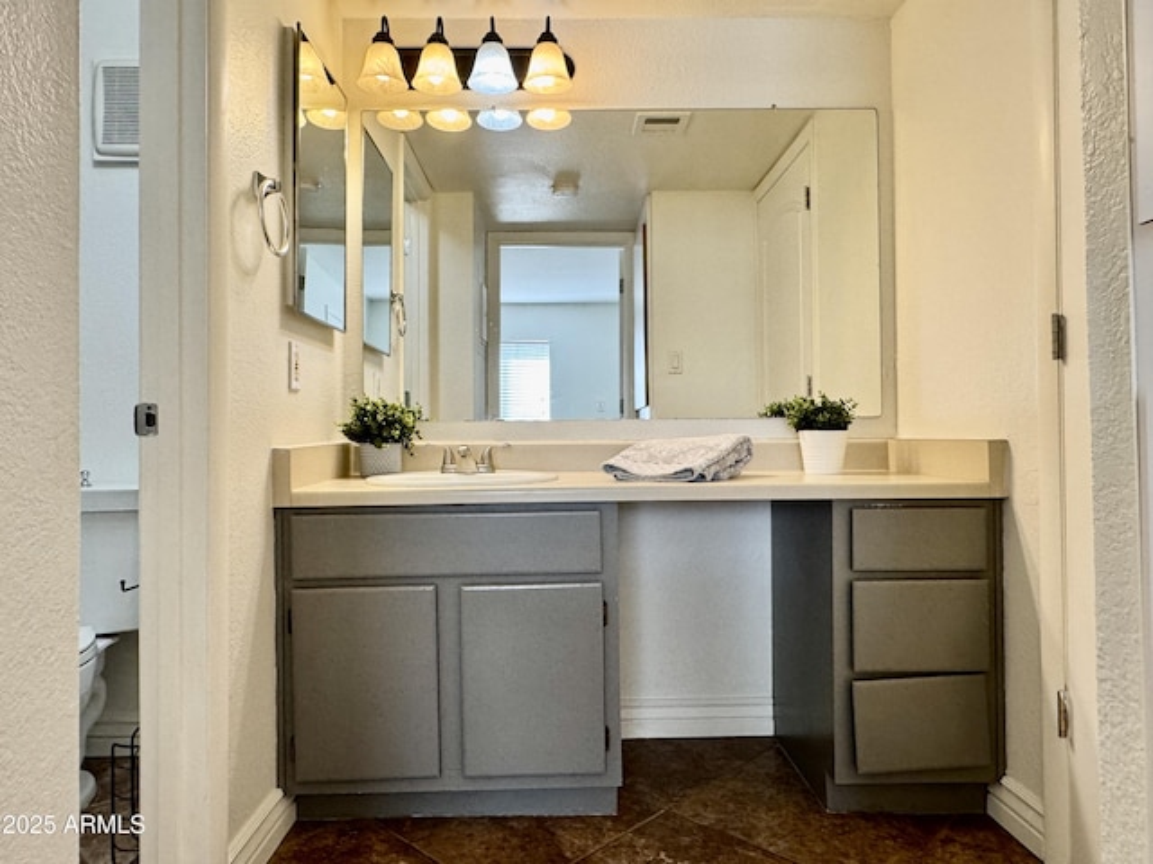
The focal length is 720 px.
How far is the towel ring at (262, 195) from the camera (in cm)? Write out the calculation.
Endpoints: (264, 174), (281, 258)
True size ≈ 19.1 cm
Size in pixels = sqrt((281 - 264)^2 + (258 - 174)^2) = 86 px
Depth = focal length * true size / size in pixels = 720 * 19.1 / 86 = 159.9 cm
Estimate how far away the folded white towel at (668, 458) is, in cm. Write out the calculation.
Endpoints: (601, 467), (752, 456)
True size ≈ 39.4 cm
Size in pixels = sqrt((752 - 601)^2 + (467 - 456)^2) = 151 px
Depth = focal length * true size / size in pixels = 720 * 39.4 / 151 = 187.9 cm
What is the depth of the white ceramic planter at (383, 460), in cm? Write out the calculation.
Endpoints: (358, 460), (403, 460)
True size ≈ 12.7 cm
Size in pixels = 403 - 358 = 45 px
Depth = focal length * true size / size in pixels = 720 * 12.7 / 45 = 203.2 cm
